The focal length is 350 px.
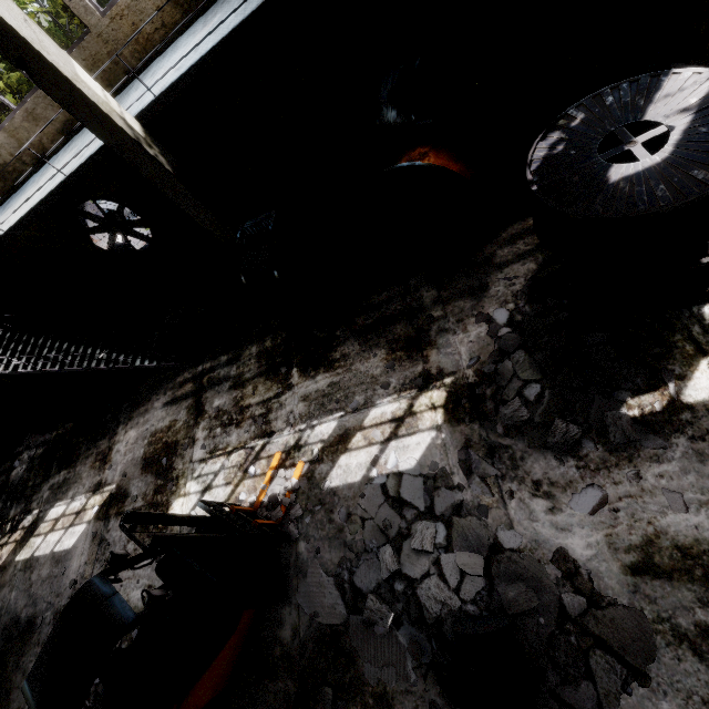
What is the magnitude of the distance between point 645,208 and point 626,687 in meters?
4.68

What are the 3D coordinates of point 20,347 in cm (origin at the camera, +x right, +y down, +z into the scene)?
(-851, -18, 903)

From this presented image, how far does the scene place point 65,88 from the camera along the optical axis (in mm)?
5184

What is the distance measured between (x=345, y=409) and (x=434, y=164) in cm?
413

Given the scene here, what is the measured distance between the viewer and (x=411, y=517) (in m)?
5.02

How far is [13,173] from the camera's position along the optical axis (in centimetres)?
902

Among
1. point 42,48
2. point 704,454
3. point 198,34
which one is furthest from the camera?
point 198,34

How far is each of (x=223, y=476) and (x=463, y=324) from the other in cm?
550

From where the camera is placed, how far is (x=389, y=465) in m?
5.54

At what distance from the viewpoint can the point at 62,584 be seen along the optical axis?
26.7ft

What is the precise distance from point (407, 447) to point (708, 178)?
14.9ft

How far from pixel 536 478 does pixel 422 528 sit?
163cm

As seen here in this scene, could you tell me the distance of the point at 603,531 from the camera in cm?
401

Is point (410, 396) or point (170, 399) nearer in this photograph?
point (410, 396)

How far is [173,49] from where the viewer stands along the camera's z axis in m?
6.94

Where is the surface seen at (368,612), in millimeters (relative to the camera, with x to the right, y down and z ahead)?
(185, 3443, 4738)

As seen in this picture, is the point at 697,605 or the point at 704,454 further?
the point at 704,454

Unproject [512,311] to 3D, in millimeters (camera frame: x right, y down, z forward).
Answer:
(2496, -674, 5605)

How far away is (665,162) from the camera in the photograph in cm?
361

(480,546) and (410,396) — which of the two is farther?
(410,396)

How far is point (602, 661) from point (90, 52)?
12.7m

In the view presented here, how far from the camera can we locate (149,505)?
7.84m

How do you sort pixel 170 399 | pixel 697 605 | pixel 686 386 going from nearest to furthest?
pixel 697 605
pixel 686 386
pixel 170 399
